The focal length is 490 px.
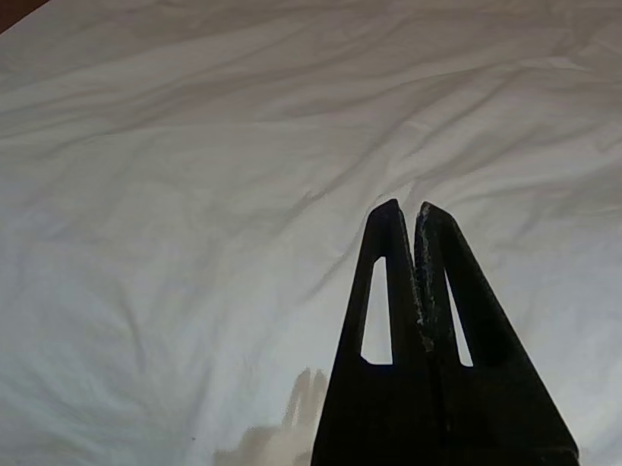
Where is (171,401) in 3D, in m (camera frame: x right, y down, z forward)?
(-0.114, 0.141, 0.426)

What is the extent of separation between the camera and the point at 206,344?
1.334 feet

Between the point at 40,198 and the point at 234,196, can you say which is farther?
the point at 40,198

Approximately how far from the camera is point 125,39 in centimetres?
72.8

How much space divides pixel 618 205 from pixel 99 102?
0.550 m

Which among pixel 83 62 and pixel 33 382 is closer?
pixel 33 382

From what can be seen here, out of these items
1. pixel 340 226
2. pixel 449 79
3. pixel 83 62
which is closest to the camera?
pixel 340 226

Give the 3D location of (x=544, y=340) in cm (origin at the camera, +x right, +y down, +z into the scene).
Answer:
(17.7, 8.2, 35.3)

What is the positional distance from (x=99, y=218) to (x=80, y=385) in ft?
0.485

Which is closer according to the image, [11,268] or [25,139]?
[11,268]

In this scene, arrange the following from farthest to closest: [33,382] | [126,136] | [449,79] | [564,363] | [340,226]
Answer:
[449,79] > [126,136] > [33,382] > [340,226] > [564,363]

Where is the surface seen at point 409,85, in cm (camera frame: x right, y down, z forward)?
(11.9, -17.8, 58.7)

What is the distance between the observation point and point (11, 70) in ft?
2.171

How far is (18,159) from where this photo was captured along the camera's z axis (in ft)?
1.754

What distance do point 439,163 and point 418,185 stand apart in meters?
0.040

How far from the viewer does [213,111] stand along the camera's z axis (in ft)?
1.737

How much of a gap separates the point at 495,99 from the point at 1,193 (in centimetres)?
50.2

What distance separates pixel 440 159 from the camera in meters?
0.464

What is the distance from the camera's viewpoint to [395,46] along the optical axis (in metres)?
0.681

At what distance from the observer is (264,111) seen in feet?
1.702

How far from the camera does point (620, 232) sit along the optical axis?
37.2 cm

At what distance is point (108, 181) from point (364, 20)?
1.522 feet

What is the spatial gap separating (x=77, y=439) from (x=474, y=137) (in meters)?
0.471
